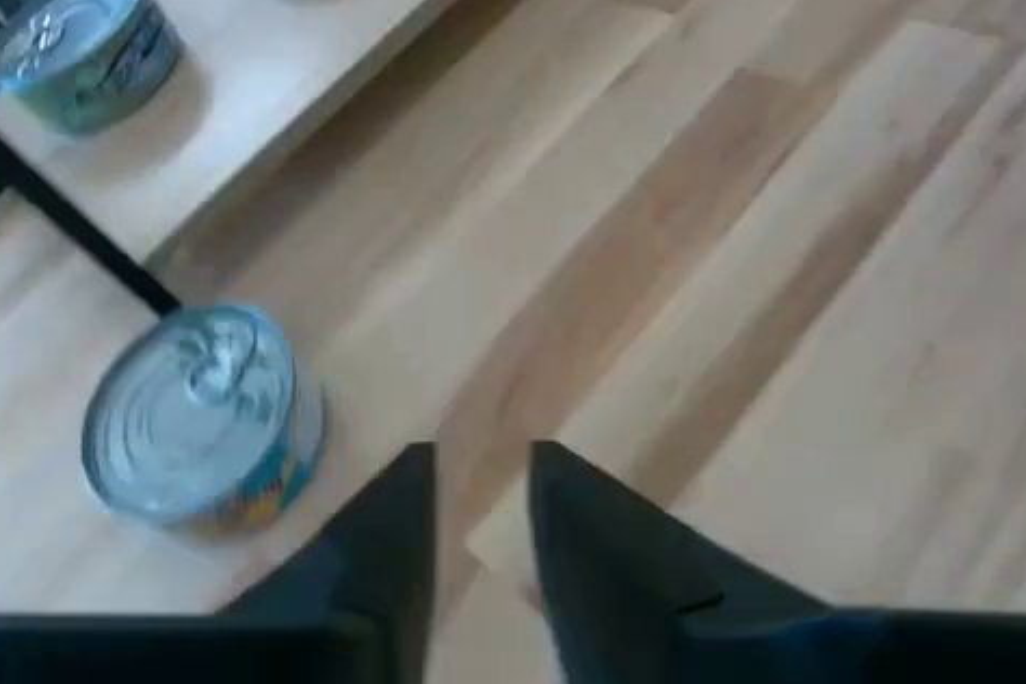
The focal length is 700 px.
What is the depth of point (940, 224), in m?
0.237
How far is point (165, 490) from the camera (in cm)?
23.7
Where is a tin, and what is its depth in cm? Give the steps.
Position in the image: (202, 436)
Edge pixels: (85, 418), (323, 418)
Apparent size = 323 - 85 = 238 px
Physical size ~ 9.1 cm
Distance = focal length * physical size / apparent size = 700 * 9.1 / 238 = 26.8 cm
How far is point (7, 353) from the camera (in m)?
0.345
